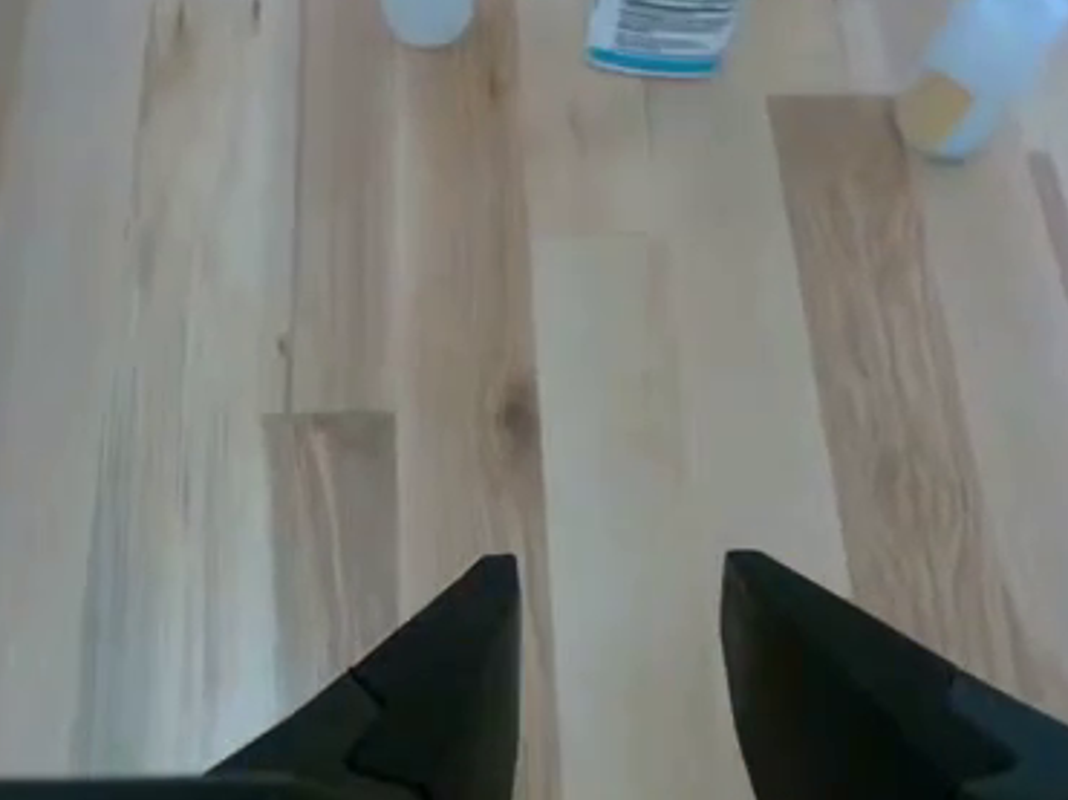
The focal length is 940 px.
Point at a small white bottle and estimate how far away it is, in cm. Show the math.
Position in the image: (1003, 33)
Edges: (943, 30), (1028, 85)
Apparent size = √((1028 - 943)² + (85 - 30)²) = 101 px
True size ≈ 3.2 cm
Distance from the camera = focal length × true size / apparent size = 940 × 3.2 / 101 = 29.8 cm
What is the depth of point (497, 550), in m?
0.27
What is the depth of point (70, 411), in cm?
28.0
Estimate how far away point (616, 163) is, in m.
0.32
